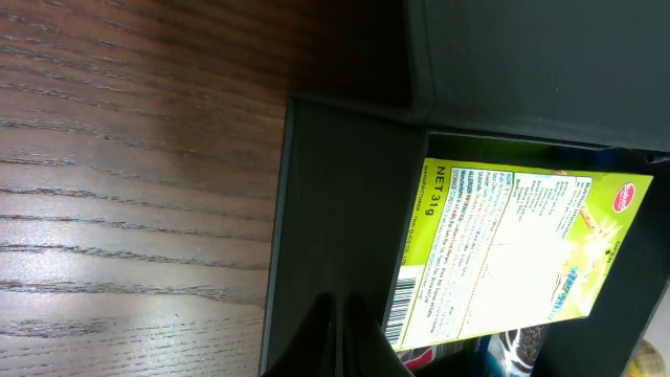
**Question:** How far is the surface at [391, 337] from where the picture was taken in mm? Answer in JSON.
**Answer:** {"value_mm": 125}

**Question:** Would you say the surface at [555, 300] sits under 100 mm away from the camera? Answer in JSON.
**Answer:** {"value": false}

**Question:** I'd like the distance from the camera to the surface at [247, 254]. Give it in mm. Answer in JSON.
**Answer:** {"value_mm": 155}

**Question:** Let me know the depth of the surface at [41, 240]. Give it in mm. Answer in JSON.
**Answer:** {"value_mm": 117}

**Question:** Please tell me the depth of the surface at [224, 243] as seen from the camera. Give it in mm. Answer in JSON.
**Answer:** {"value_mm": 148}

